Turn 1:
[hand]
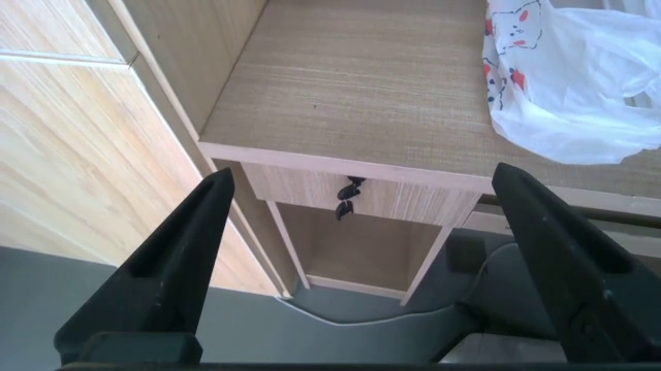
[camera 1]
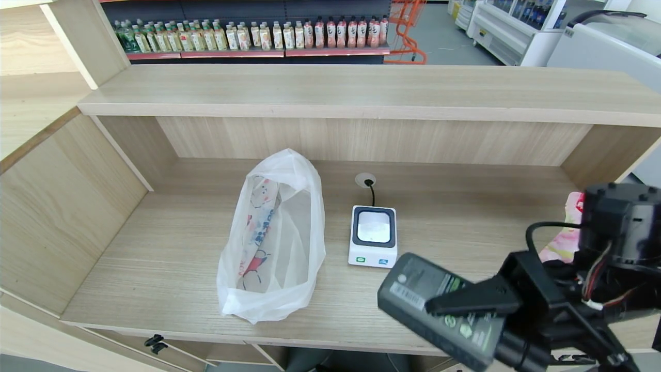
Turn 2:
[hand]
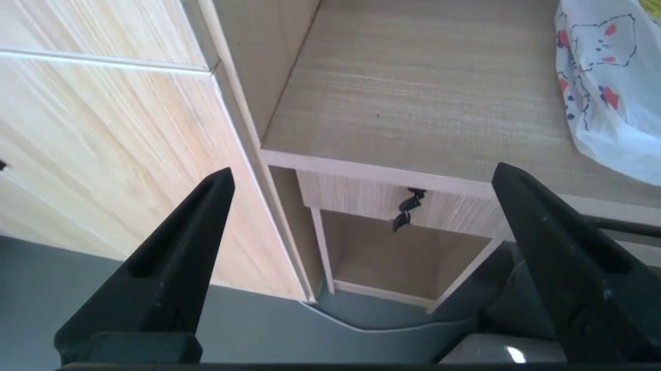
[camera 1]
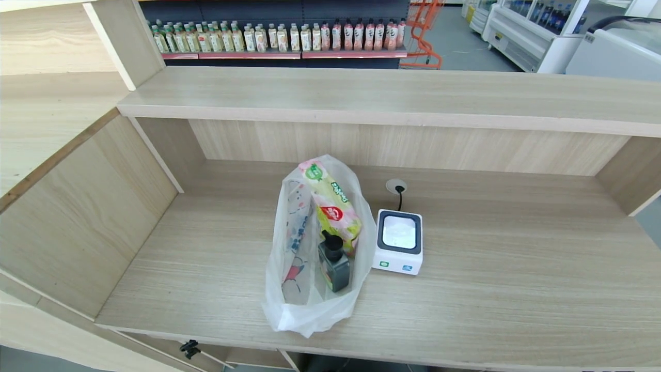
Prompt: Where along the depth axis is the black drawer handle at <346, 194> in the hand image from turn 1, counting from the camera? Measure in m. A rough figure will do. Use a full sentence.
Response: The camera sees the black drawer handle at <346, 194> in the hand image from turn 1 at a depth of 0.38 m.

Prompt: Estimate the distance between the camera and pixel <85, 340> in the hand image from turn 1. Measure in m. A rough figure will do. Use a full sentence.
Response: The photo places pixel <85, 340> in the hand image from turn 1 at a depth of 0.07 m.

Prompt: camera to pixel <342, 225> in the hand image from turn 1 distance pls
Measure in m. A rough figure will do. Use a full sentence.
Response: Looking through the camera, pixel <342, 225> in the hand image from turn 1 is about 0.91 m away.

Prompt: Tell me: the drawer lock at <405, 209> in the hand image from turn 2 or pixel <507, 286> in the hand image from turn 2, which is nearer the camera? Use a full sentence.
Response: Out of the drawer lock at <405, 209> in the hand image from turn 2 and pixel <507, 286> in the hand image from turn 2, closest to the camera is the drawer lock at <405, 209> in the hand image from turn 2.

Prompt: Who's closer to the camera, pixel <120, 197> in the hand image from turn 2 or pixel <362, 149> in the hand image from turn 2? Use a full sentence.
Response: Depth-wise, of pixel <120, 197> in the hand image from turn 2 and pixel <362, 149> in the hand image from turn 2, the nearer is pixel <362, 149> in the hand image from turn 2.

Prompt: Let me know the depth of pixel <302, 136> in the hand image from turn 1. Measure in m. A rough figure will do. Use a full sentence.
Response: Relative to the camera, pixel <302, 136> in the hand image from turn 1 sits at a depth of 0.36 m.

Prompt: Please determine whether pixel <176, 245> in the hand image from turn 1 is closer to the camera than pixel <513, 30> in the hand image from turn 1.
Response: Yes

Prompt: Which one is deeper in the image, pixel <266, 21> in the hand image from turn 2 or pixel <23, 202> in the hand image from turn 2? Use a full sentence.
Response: Between pixel <23, 202> in the hand image from turn 2 and pixel <266, 21> in the hand image from turn 2, the greater distance from the camera belongs to pixel <23, 202> in the hand image from turn 2.

